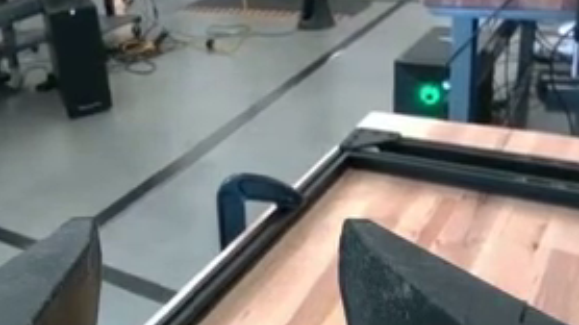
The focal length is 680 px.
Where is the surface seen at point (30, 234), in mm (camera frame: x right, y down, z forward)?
(-981, 275, 2446)

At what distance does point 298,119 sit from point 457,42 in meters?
1.520

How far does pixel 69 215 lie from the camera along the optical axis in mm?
2570

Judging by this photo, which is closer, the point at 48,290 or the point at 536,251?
the point at 48,290

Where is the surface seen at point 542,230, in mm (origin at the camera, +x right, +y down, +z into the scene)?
(250, 67, 741)

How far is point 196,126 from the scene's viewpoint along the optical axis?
329.5 centimetres

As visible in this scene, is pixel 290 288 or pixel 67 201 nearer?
pixel 290 288

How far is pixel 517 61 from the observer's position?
2.829 metres

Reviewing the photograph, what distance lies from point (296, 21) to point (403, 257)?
485.3cm

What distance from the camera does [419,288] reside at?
0.279 ft

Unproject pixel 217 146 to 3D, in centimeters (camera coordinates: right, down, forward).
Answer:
(-33.3, -7.2, 306.2)

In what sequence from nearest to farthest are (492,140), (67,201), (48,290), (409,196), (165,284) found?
(48,290), (409,196), (492,140), (165,284), (67,201)

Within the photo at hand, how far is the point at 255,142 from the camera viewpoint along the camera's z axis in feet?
10.125

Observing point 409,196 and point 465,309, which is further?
point 409,196

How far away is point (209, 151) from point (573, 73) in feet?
4.762

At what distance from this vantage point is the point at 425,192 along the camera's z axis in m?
0.817

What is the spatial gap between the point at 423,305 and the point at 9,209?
9.226 ft

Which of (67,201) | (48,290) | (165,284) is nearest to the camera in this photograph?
(48,290)

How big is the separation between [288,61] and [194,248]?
2.007m

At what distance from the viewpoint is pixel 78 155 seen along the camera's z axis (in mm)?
3065

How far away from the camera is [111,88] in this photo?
12.571 feet

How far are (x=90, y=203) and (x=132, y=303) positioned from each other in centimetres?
70.5

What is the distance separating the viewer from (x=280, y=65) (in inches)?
158.51
